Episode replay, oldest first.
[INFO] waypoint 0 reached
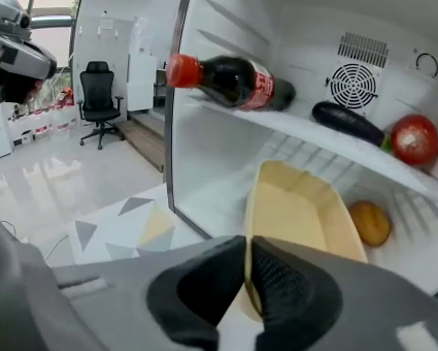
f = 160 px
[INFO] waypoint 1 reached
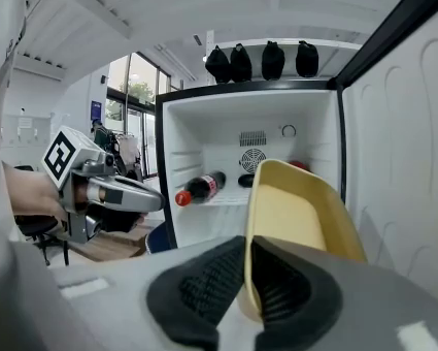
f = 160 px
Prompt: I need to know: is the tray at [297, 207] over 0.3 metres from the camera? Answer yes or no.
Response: No.

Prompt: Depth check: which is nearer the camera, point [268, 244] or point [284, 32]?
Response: point [268, 244]

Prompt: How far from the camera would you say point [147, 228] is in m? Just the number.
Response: 2.088

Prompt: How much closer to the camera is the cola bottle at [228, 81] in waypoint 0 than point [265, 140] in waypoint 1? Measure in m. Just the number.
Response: 0.343

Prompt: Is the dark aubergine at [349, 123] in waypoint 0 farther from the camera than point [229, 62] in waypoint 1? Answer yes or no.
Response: No.

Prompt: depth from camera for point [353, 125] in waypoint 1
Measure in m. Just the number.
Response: 0.175

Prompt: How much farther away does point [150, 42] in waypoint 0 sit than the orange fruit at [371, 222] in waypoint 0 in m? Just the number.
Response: 2.028

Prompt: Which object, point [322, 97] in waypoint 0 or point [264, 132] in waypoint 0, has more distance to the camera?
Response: point [264, 132] in waypoint 0

